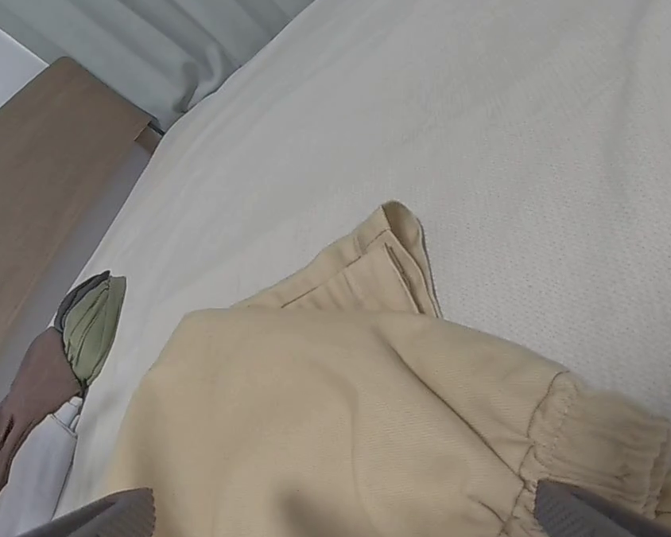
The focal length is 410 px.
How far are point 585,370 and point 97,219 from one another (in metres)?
1.280

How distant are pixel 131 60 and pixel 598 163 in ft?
4.627

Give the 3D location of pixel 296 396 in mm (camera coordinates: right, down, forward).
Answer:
(-13, 43, 135)

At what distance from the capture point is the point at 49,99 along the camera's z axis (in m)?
1.084

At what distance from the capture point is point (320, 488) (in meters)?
0.113

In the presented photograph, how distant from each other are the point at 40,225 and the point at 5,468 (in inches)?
31.11

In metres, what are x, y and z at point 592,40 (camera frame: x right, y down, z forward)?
(0.129, -0.116, 0.173)

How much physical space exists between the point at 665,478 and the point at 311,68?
0.571 metres

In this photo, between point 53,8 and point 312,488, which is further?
point 53,8

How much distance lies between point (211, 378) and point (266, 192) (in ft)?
0.705

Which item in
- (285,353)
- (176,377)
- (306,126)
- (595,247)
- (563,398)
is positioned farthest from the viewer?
(306,126)

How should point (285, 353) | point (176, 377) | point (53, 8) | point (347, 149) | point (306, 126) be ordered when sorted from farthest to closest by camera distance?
point (53, 8)
point (306, 126)
point (347, 149)
point (176, 377)
point (285, 353)

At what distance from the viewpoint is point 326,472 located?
114mm

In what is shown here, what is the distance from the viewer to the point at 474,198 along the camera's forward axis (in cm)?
17.1

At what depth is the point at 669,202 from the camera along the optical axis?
0.348 ft

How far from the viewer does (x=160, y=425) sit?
0.590 feet

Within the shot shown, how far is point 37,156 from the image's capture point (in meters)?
1.012

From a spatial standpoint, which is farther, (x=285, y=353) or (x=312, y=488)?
(x=285, y=353)

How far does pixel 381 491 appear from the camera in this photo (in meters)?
0.103

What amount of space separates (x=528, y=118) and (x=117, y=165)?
1.321 meters

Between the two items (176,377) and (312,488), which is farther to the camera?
(176,377)

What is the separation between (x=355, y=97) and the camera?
13.64 inches

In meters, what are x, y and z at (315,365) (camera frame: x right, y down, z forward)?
(-0.007, 0.033, 0.137)
